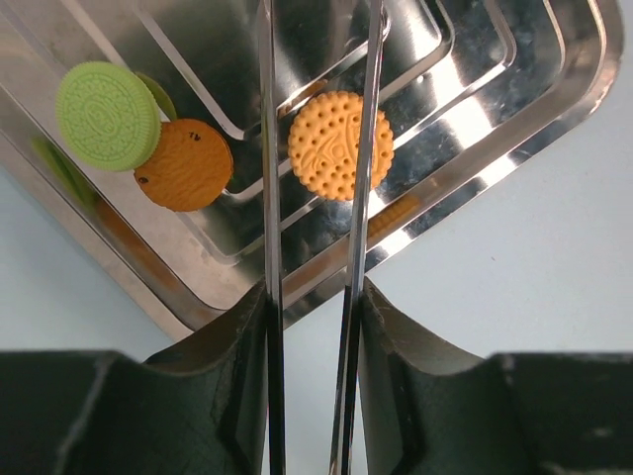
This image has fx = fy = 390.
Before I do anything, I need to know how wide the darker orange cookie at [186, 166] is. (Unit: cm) approximately 3.4 cm
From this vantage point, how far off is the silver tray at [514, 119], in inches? approximately 7.4 in
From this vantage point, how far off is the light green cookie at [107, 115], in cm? approximately 15.9 cm
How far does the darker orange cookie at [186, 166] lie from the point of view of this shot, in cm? approximately 17.4 cm
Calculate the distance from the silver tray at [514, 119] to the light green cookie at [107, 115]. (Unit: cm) approximately 18.7 cm
